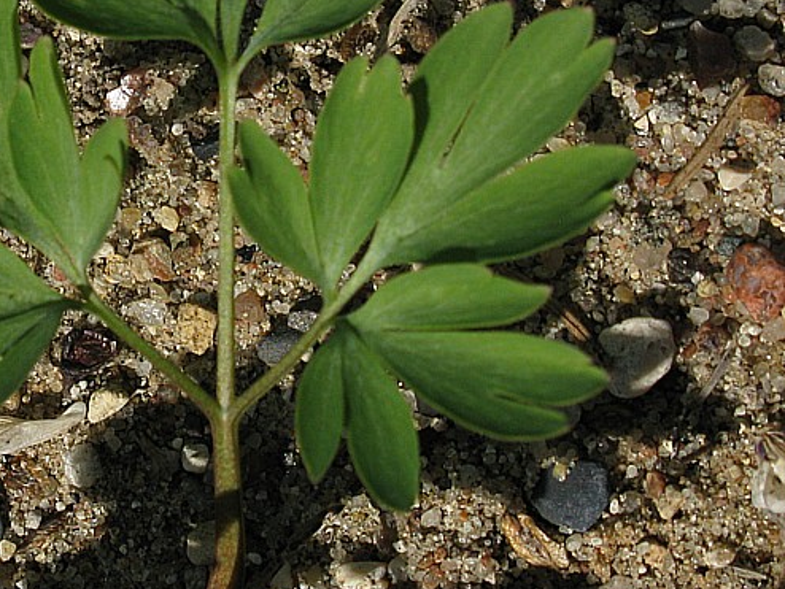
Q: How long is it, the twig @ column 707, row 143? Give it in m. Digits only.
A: 0.011
